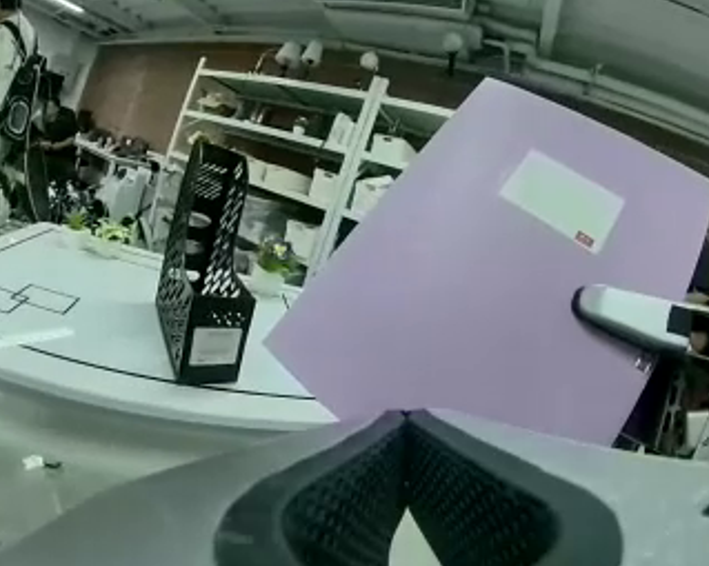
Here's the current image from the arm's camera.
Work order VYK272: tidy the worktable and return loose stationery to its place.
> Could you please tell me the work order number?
The work order number is VYK272.
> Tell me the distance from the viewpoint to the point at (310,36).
That's 3.11 m.
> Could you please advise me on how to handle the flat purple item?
Please grip it gently but firmly near an edge and keep it from bending or creasing.
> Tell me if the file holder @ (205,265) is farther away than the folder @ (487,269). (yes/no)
Yes
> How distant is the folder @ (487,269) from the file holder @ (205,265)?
I'd say 0.55 m.
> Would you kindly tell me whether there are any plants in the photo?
Yes, there are some small plants in the photo.
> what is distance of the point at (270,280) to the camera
Somewhere near 0.85 m.
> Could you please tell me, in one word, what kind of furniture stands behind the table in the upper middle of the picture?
Shelf
